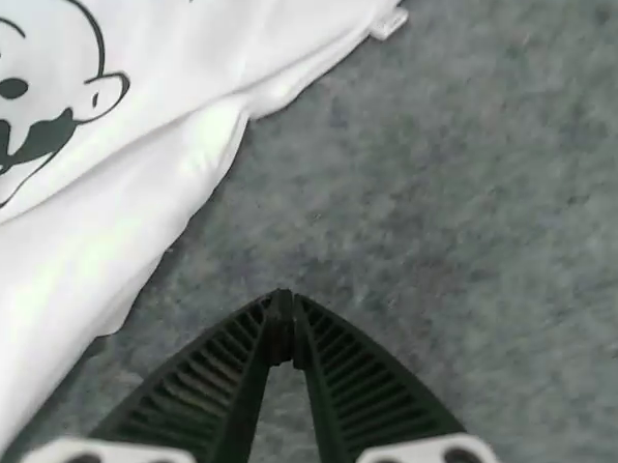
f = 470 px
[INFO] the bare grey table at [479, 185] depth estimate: 179 mm
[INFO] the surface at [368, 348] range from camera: 106 mm
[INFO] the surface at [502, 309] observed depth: 165 mm
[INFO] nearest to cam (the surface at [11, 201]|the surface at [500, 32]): the surface at [11, 201]
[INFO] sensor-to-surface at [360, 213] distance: 173 mm
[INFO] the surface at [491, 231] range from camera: 174 mm
